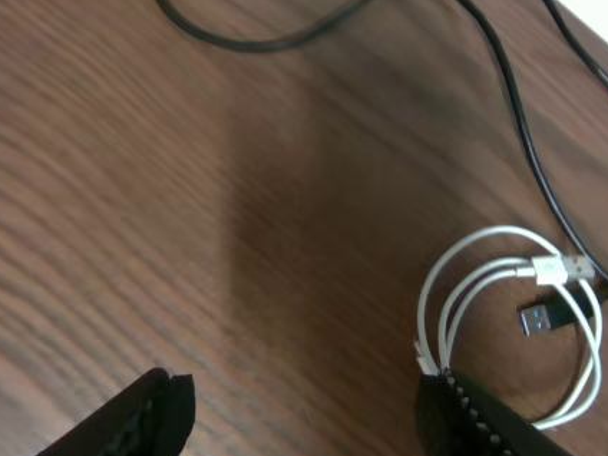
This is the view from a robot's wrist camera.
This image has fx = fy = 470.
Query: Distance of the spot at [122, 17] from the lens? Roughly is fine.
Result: The camera is 9 inches from the spot at [122, 17].
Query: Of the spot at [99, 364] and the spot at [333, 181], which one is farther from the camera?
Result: the spot at [333, 181]
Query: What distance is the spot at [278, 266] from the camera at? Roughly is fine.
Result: It's about 9 inches away.
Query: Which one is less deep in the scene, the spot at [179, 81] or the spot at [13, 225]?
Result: The nearer one is the spot at [13, 225].
